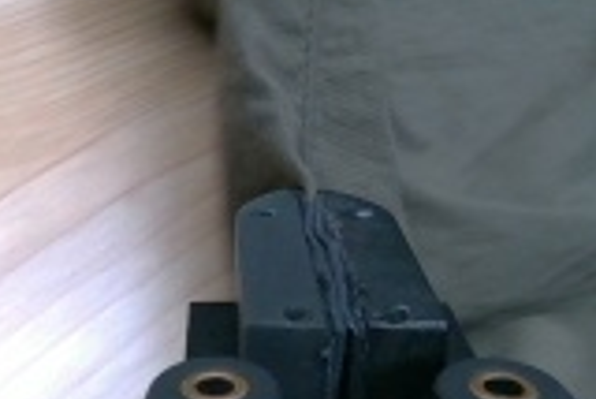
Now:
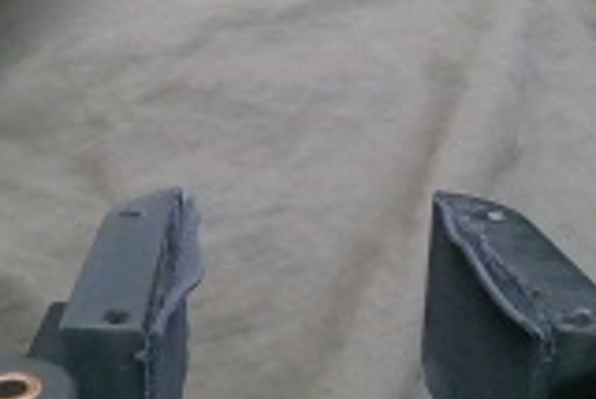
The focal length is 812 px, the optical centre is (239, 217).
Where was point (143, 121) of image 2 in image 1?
out of view
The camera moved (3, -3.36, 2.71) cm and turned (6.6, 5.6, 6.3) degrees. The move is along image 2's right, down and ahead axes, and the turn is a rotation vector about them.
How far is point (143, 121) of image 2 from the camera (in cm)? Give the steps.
Same point in image 1: out of view, so can't triangulate
Depth: about 17.8 cm
